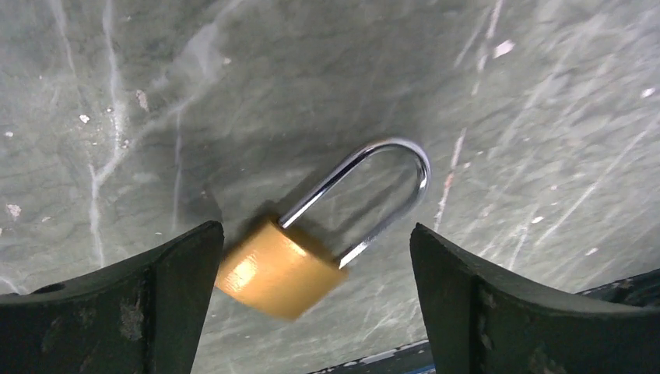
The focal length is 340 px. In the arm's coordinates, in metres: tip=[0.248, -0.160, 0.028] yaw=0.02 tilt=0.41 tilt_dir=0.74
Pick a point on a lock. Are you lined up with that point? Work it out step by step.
Lock: at (280, 270)
Spot straight below the gripper: (305, 204)
Gap right in the image ≈ -0.016 m
Gap up in the image ≈ -0.025 m
Image right, in the arm's axes = (cos(yaw), sin(yaw)) = (cos(0.02), sin(0.02)) = (1.000, 0.020)
Image up, in the arm's axes = (-sin(yaw), cos(yaw)) = (-0.020, 1.000)
Move = gap right · image right + gap up · image up = -0.016 · (1.000, 0.020) + (-0.025) · (-0.020, 1.000) = (-0.015, -0.025) m
New position = tip + move = (0.248, -0.160) + (-0.015, -0.025) = (0.233, -0.185) m
Length of the move = √((-0.015)² + (-0.025)²) = 0.029 m
Lined up (within 0.02 m)? 0.029 ≥ 0.02, so no
